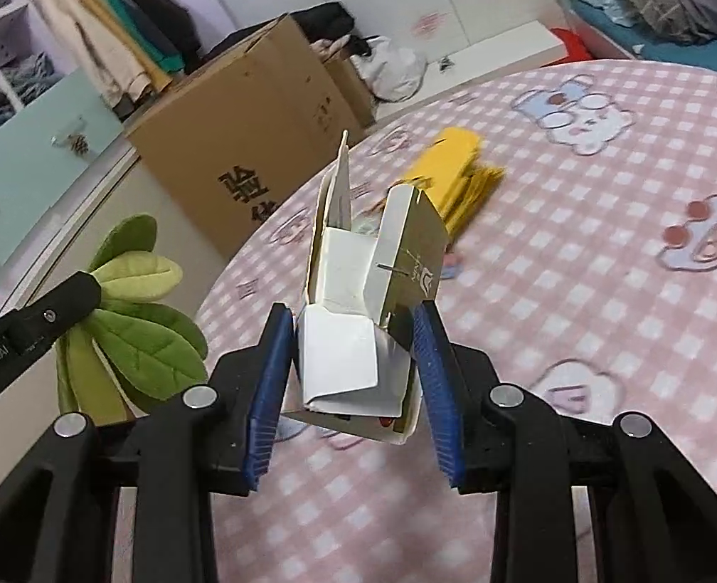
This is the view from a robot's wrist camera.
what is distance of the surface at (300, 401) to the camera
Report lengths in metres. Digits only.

0.112

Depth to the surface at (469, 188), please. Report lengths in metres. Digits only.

0.302

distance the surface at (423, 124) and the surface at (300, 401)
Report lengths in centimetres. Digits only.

39.7

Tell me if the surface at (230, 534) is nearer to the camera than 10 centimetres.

no

